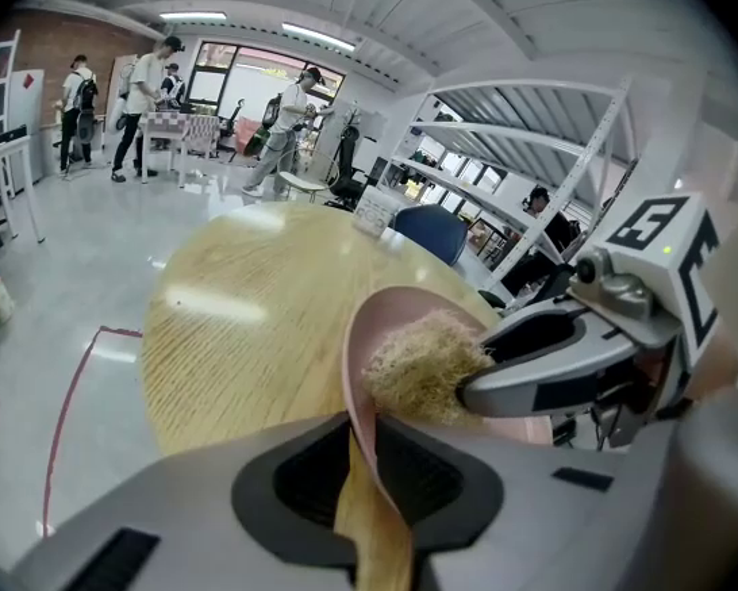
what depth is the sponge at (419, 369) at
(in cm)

Depth: 11.5 cm.

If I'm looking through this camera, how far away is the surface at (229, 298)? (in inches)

Around 5.8 in.

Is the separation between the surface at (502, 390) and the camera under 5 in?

Yep

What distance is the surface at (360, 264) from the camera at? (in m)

Close to 0.290 m.

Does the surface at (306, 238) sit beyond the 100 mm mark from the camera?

Yep

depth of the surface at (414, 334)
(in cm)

That's 13.2 cm.

